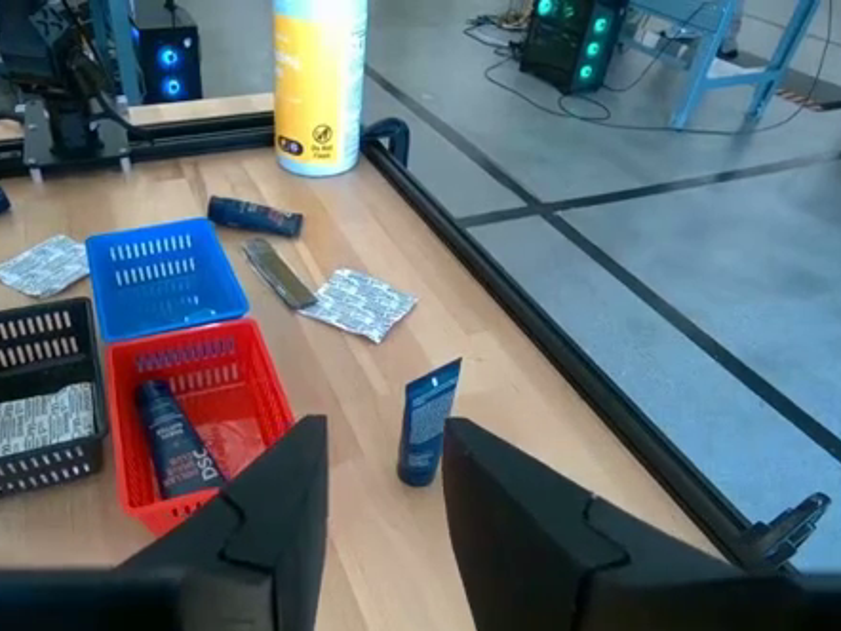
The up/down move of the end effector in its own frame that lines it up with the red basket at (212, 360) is 5.1 inches down.
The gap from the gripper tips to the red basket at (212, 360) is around 15.4 inches.
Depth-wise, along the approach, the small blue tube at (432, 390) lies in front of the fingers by 9.9 inches.
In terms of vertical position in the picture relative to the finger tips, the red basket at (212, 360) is further up.
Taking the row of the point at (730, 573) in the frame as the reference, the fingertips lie above it.
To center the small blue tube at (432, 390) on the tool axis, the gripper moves 2.0 inches right and 4.3 inches down.
